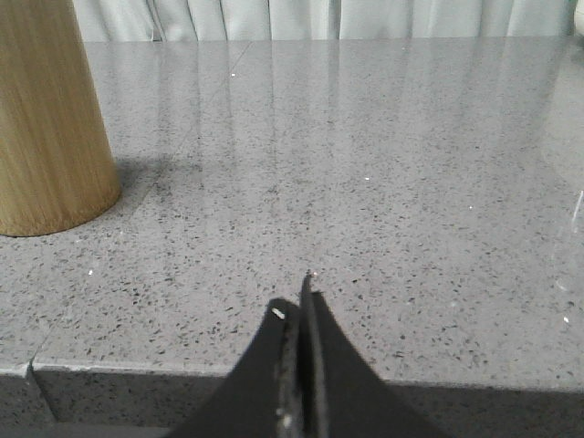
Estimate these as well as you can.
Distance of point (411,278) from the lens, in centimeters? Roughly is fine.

22 cm

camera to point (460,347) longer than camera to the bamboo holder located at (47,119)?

nope

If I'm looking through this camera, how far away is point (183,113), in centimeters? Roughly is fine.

44 cm

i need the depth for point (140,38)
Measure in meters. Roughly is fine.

0.74 m

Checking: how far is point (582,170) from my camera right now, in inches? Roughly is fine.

12 in

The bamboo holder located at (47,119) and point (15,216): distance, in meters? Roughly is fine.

0.06 m

